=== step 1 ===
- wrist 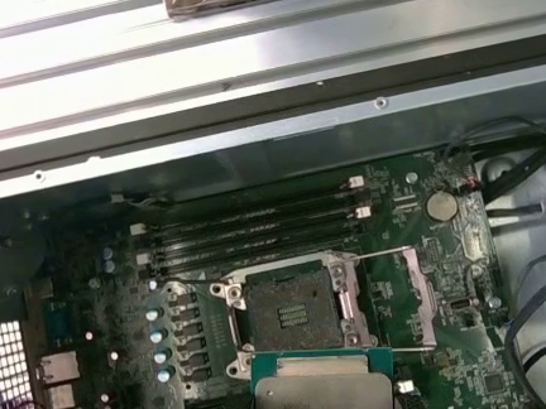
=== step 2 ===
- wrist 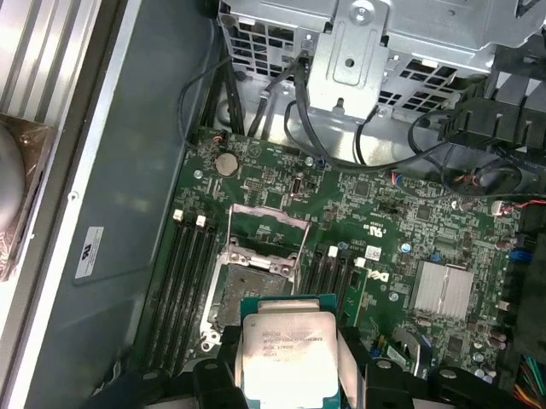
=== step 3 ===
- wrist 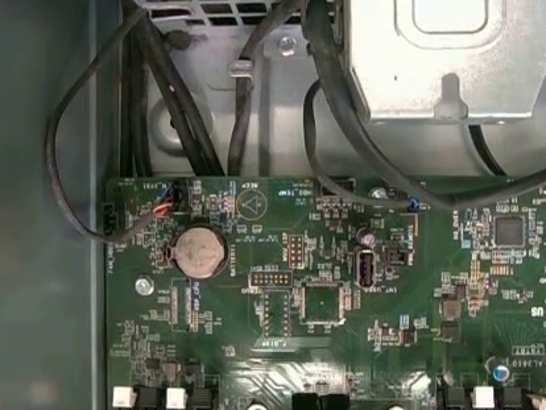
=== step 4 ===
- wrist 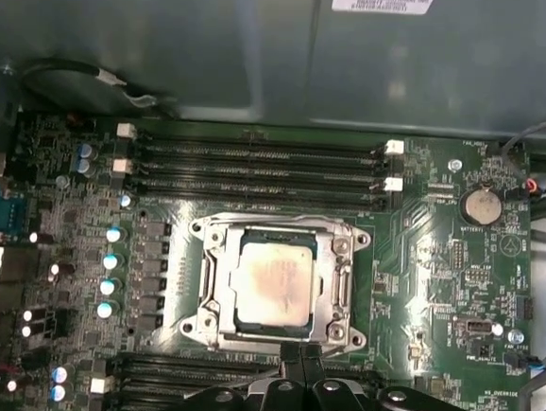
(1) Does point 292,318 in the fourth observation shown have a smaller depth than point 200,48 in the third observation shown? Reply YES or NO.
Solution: YES.
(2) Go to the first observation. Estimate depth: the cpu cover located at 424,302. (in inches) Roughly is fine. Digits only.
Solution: 13
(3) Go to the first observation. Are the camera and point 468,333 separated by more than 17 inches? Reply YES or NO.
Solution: NO.
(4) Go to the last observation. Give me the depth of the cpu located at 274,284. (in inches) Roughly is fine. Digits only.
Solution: 8
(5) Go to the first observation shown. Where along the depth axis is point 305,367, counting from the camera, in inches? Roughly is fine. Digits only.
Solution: 6
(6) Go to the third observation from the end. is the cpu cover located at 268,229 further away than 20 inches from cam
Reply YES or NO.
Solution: NO.
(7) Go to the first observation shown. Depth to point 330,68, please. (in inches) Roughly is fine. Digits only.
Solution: 15
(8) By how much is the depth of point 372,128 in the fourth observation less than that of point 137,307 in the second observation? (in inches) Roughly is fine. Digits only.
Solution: 3
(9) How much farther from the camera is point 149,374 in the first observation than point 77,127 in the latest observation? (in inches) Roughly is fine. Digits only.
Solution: 4
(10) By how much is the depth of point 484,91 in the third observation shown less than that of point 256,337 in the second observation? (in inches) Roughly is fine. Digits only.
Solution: 1
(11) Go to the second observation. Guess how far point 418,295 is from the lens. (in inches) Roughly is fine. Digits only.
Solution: 11
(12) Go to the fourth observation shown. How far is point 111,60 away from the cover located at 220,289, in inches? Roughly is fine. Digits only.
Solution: 5
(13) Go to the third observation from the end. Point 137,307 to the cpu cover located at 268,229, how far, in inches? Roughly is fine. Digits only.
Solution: 5
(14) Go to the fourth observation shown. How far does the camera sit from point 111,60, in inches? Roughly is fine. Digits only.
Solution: 7
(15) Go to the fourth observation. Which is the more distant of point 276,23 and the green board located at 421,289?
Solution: green board located at 421,289
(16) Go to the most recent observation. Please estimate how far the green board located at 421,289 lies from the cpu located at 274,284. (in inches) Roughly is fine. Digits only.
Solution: 3
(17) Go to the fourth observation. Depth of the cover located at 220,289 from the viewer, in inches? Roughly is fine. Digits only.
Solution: 8
